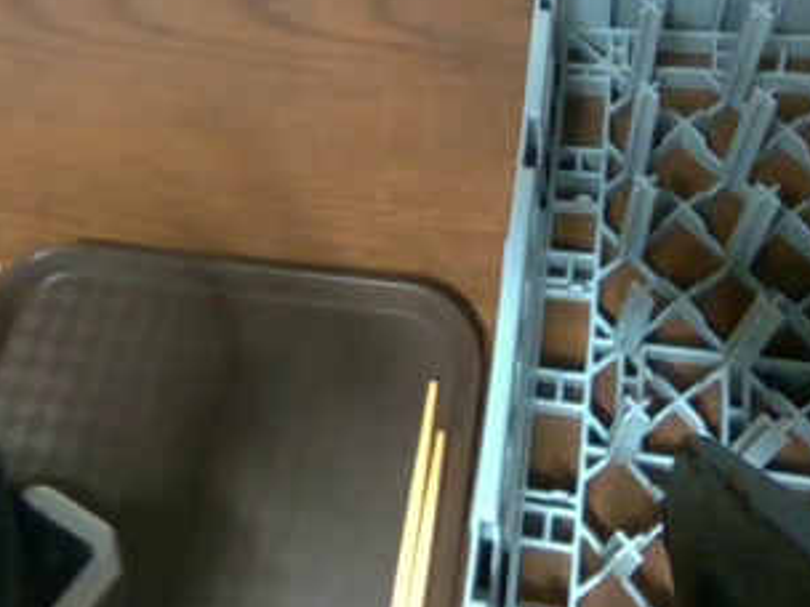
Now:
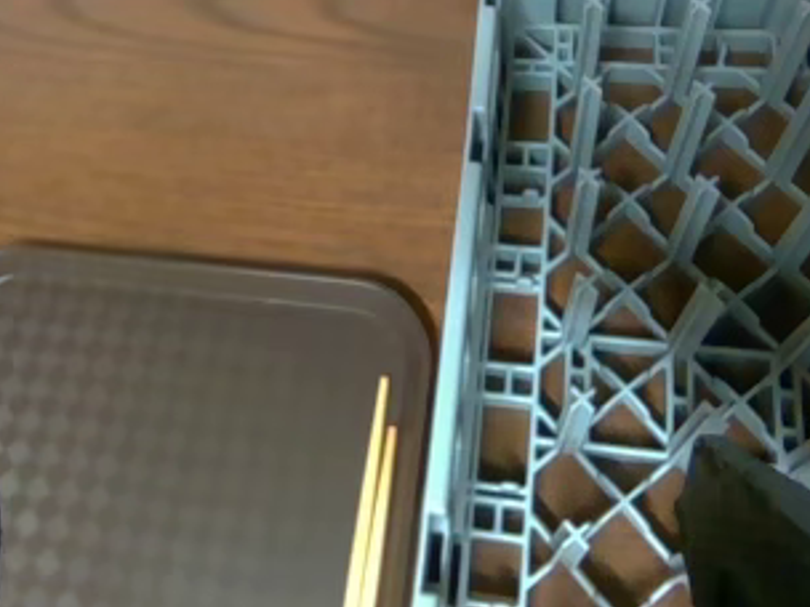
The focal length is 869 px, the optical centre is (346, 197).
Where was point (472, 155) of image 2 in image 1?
[526, 161]
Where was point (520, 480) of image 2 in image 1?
[571, 489]
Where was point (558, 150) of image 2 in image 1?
[611, 156]
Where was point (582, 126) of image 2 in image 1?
[637, 132]
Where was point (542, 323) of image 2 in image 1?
[594, 331]
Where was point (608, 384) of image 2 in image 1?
[662, 394]
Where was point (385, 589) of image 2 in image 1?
[432, 594]
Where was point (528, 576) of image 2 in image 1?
[578, 585]
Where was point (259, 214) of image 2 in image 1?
[310, 216]
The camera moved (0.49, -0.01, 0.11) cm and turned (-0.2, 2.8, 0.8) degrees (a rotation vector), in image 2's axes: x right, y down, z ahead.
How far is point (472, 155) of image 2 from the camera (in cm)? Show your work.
Match in image 1: (526, 161)
Lens distortion: small
Corrected for the turn = (526, 161) rotated by (0.2, -2.8, -0.8) degrees = (482, 156)
Shift in x = 482 - 472 = 10 px
Pixels from centre = 482 - 346 = 136 px
Depth = (focal length · move right - pixels from centre · move ahead) / shift = (869 · 0.49 - 136 · 0.11) / 10 = (425.81 - 14.96) / 10 = 410.85 / 10 = 41.1 cm
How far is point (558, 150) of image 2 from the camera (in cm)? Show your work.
Match in image 1: (611, 156)
Lens distortion: small
Corrected for the turn = (611, 156) rotated by (0.2, -2.8, -0.8) degrees = (565, 150)
Shift in x = 565 - 558 = 7 px, too small to triangulate
Depth ≈ 49.9 cm
